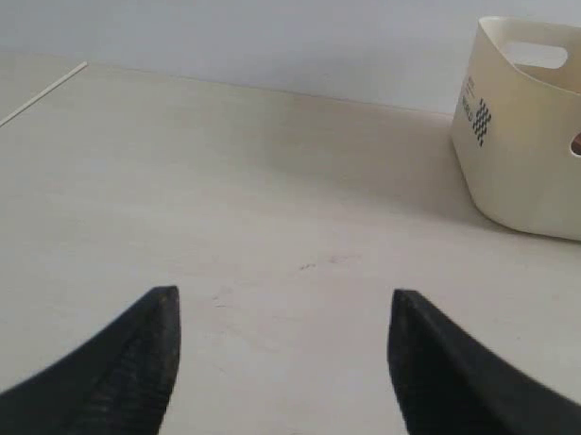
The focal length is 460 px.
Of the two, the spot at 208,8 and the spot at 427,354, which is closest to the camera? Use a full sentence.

Between the spot at 208,8 and the spot at 427,354, the one closer to the camera is the spot at 427,354.

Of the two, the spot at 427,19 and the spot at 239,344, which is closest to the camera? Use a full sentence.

Between the spot at 427,19 and the spot at 239,344, the one closer to the camera is the spot at 239,344.

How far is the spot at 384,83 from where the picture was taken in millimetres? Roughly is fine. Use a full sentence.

The spot at 384,83 has a depth from the camera of 648 mm.

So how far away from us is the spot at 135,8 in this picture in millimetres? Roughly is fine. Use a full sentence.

Relative to the camera, the spot at 135,8 sits at a depth of 629 mm.

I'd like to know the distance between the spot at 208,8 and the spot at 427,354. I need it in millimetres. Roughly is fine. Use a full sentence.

Taking depth into account, the spot at 208,8 and the spot at 427,354 are 620 mm apart.

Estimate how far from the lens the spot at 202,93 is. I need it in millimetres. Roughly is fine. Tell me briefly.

The spot at 202,93 sits 637 mm from the camera.

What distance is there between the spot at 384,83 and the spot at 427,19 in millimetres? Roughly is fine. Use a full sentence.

The spot at 427,19 lies at a distance from the spot at 384,83 of about 98 mm.

